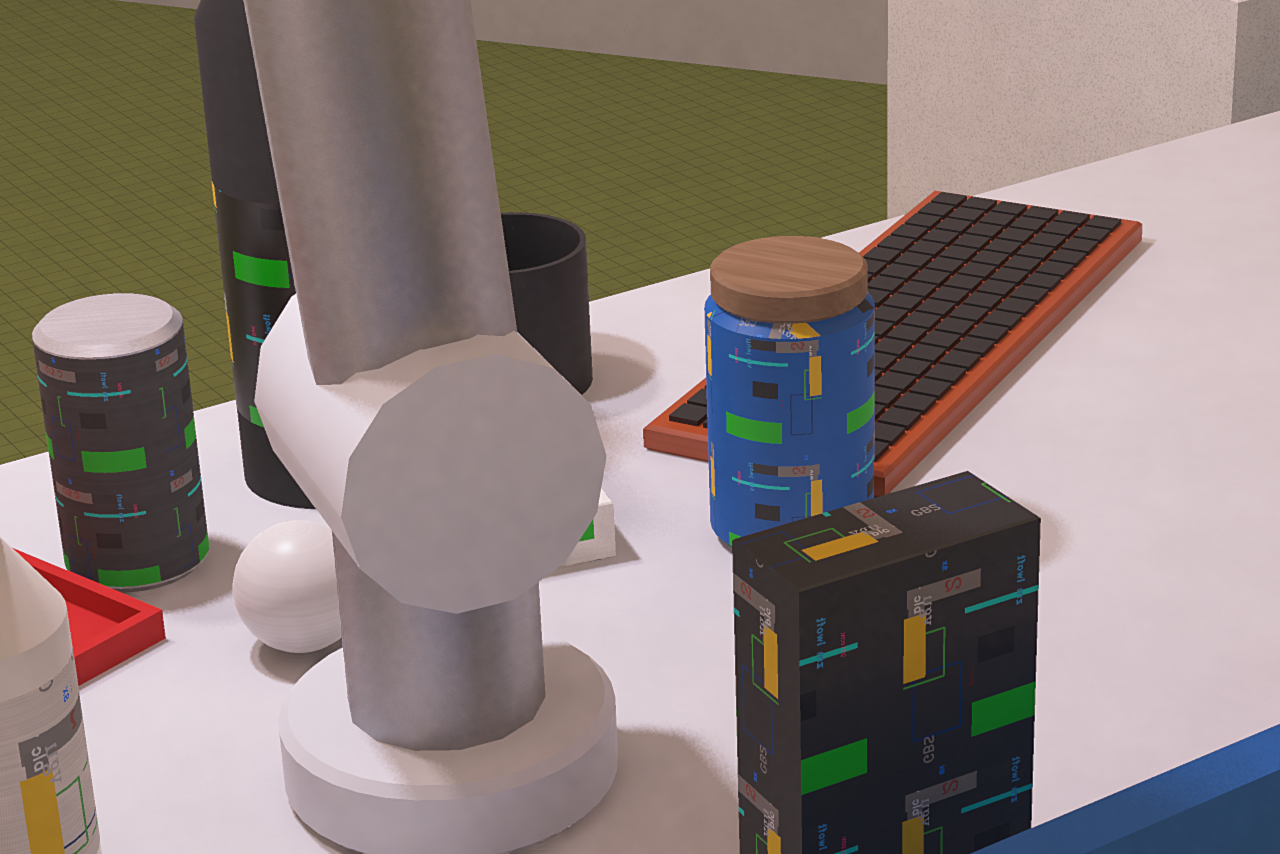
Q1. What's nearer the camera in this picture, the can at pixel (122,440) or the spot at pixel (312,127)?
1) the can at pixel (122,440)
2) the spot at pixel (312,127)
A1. 2)

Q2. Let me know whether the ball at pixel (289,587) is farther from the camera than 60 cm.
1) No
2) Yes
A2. 2)

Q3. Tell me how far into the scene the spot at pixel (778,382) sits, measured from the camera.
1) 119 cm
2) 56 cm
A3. 1)

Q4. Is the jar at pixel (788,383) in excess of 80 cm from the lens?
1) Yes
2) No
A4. 1)

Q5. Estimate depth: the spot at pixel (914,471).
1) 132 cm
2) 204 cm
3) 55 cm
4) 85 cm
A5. 1)

